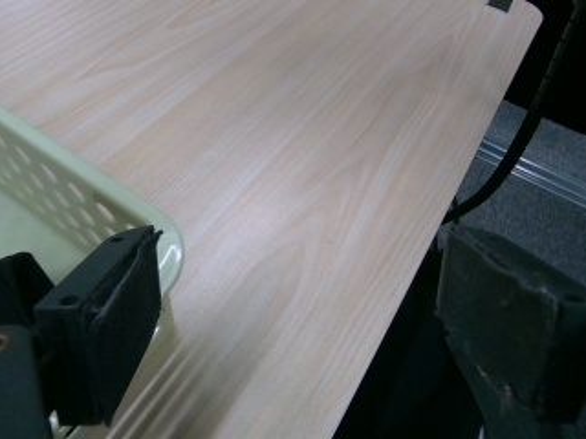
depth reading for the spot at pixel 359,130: 29.4 cm
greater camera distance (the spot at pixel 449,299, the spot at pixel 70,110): The spot at pixel 70,110
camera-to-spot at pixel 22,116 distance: 25.1 cm
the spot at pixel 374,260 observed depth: 23.4 cm
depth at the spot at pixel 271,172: 25.8 cm
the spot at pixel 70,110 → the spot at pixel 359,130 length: 20.2 cm
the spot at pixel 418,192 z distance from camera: 26.9 cm
